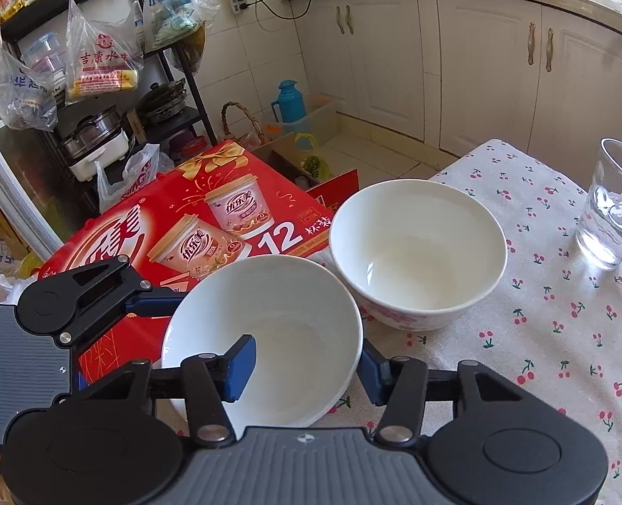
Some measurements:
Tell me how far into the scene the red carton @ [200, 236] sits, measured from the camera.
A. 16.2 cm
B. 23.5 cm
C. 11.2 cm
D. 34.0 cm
D
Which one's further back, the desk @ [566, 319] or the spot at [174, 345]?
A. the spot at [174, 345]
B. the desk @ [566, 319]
B
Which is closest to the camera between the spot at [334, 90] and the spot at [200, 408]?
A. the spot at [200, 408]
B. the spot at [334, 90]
A
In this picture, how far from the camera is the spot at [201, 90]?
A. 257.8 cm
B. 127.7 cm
B
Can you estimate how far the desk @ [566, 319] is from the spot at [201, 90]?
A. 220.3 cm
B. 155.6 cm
B
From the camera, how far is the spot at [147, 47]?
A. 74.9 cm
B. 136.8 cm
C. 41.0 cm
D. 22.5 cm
A
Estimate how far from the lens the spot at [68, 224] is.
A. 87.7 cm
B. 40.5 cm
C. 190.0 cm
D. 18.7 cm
A
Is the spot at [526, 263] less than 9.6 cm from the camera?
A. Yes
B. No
B
